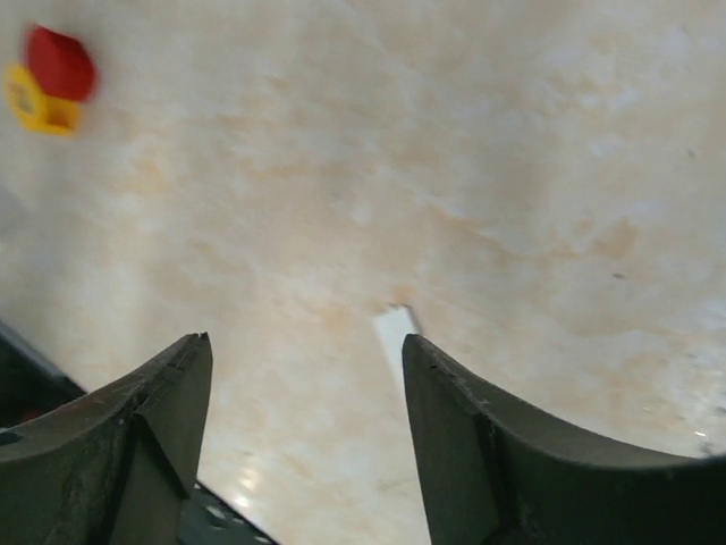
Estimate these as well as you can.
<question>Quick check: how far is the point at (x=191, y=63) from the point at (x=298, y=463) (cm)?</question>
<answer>29.4 cm</answer>
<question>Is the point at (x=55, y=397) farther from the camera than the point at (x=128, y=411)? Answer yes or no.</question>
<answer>Yes</answer>
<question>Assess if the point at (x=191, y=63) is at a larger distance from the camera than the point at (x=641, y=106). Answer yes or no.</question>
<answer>Yes</answer>
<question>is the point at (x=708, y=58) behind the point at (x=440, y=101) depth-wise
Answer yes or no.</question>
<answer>No</answer>
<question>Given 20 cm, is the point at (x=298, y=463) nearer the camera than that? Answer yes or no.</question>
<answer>No</answer>
